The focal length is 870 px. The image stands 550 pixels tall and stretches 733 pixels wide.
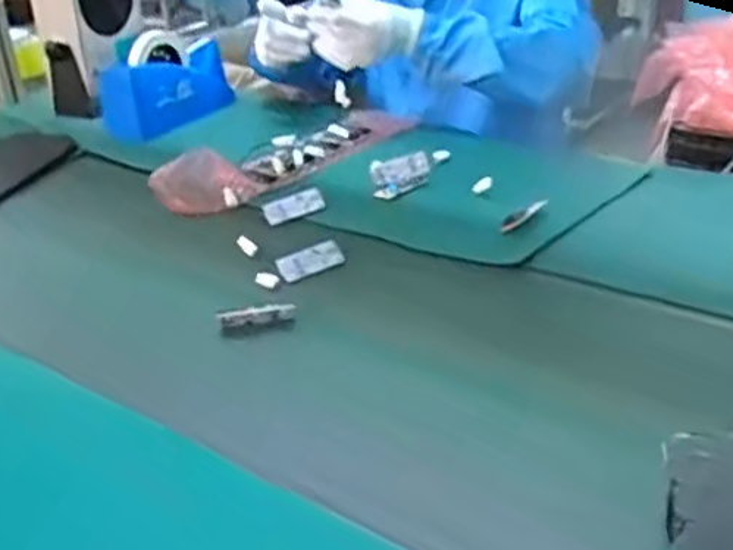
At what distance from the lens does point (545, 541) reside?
3.256ft

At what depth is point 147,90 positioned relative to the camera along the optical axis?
119.4 centimetres

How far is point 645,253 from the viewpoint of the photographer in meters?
0.956

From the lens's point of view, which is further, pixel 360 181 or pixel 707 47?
pixel 707 47

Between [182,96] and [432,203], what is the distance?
0.467m

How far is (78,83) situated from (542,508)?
0.889m

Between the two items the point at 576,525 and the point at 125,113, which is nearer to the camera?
the point at 576,525

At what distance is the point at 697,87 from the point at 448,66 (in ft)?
1.025

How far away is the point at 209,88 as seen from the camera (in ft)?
4.185

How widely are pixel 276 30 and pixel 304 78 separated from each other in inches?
10.06

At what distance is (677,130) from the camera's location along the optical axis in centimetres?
104.7

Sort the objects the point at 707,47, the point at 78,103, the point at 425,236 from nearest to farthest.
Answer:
the point at 425,236 < the point at 707,47 < the point at 78,103

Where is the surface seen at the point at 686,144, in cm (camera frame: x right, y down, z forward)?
(38.7, -15.7, 105.3)

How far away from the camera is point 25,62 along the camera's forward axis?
148.2 centimetres

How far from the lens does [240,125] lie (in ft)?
4.262

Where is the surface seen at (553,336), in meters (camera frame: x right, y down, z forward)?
(0.210, 0.069, 0.978)

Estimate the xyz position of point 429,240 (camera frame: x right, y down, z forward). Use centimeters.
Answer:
(6.6, -3.6, 91.2)

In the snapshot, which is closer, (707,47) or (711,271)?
(711,271)

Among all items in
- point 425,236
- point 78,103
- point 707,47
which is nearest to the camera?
point 425,236

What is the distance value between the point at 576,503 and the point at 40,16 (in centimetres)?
97.9

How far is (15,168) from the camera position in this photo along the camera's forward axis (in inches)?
52.02

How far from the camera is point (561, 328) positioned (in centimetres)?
97.7

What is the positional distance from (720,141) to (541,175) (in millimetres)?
241
